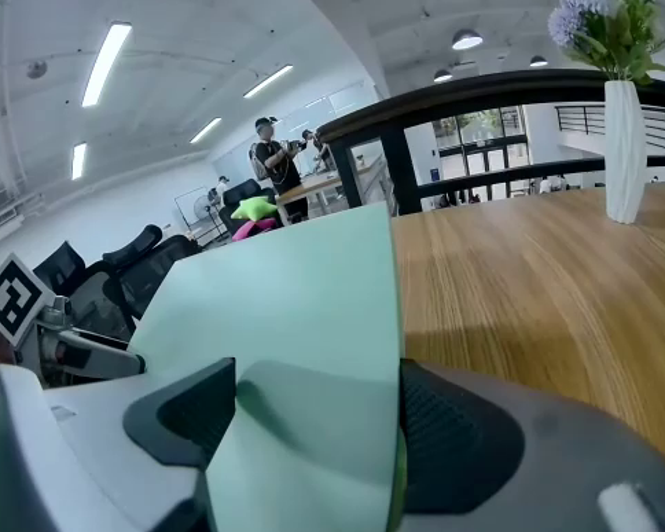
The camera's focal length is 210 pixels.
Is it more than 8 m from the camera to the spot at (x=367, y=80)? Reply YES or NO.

NO

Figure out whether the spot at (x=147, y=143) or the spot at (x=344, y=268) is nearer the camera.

spot at (x=344, y=268)

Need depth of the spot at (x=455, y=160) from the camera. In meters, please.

5.76

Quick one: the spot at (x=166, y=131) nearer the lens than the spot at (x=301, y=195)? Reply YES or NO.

NO

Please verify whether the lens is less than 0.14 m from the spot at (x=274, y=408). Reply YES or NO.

YES

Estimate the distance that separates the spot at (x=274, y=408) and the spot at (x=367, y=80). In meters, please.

5.46

